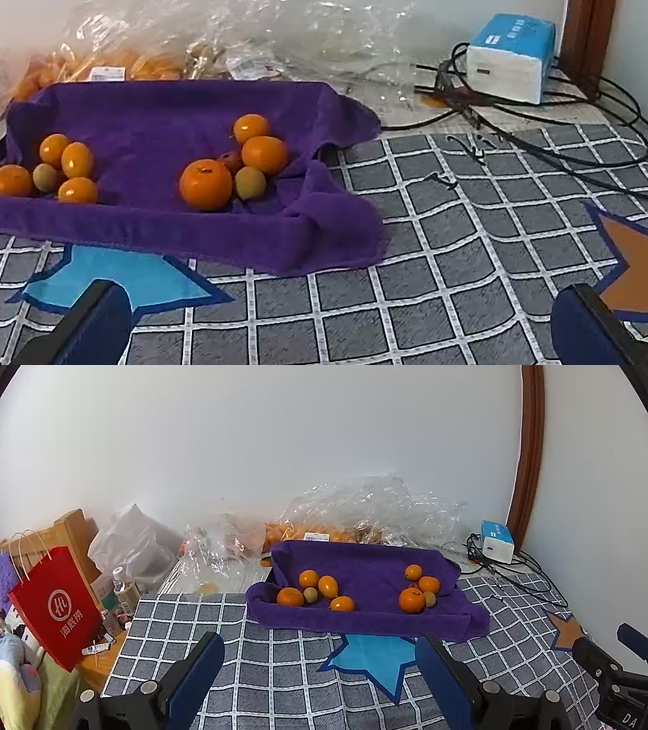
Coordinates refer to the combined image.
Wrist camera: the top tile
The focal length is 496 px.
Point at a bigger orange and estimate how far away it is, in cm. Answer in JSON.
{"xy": [204, 184], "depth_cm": 37.0}
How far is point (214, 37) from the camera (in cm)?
56.7
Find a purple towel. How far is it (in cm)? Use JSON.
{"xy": [162, 222], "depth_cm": 33.8}
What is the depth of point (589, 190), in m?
0.410
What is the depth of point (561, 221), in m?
0.371
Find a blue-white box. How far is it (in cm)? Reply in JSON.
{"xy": [513, 58], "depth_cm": 51.9}
